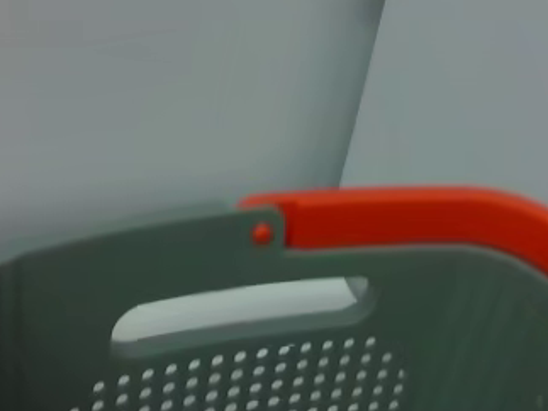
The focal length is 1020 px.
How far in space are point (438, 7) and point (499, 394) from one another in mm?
225

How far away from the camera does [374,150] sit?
25.96 inches

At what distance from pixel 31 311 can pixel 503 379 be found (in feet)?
0.68

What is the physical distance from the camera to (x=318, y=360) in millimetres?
444

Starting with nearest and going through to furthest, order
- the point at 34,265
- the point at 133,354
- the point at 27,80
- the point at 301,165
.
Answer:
the point at 34,265, the point at 133,354, the point at 27,80, the point at 301,165

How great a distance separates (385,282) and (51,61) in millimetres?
256

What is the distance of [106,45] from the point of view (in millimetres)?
585

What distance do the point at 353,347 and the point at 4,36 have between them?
263mm

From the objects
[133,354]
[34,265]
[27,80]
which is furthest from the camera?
[27,80]

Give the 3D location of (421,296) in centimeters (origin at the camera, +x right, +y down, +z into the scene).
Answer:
(6.3, 3.9, 43.5)

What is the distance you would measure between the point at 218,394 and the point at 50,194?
0.814 ft

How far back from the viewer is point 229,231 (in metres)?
0.38

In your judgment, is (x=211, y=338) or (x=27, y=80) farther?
(x=27, y=80)

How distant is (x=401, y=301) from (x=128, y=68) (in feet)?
0.81

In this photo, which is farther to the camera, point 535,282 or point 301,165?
point 301,165

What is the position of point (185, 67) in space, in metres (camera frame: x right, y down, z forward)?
(-0.052, -0.082, 0.612)

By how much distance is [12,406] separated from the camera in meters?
0.38

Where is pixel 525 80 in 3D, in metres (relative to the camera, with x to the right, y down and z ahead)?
(0.124, -0.062, 0.504)

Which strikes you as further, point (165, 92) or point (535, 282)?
point (165, 92)

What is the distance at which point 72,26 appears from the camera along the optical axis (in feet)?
1.87

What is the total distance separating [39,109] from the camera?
0.60 m

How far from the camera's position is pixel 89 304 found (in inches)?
14.64

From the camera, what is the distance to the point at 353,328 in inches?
17.27
